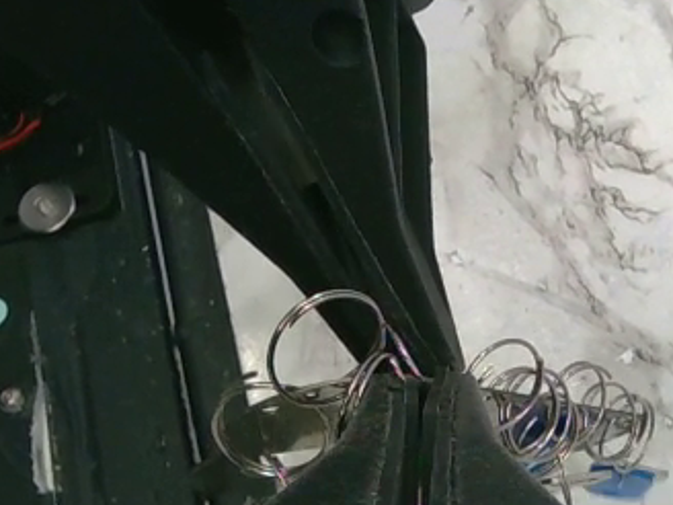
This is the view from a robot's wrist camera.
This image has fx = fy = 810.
### What's the range from the camera to point 40,356?
approximately 0.416 m

### Order point 364,251 and point 413,193 by distance to the camera: which is closest?
point 364,251

### What's the depth to point 643,425?
approximately 0.342 m

### distance camera point 495,356
approximately 0.371 m

### i need the depth for point 550,103
approximately 0.423 m

### the camera and point 659,179 less than 0.49 m apart? (Y/N)
Y

### How far do you reckon point 643,425 is from point 413,193?
approximately 0.226 m

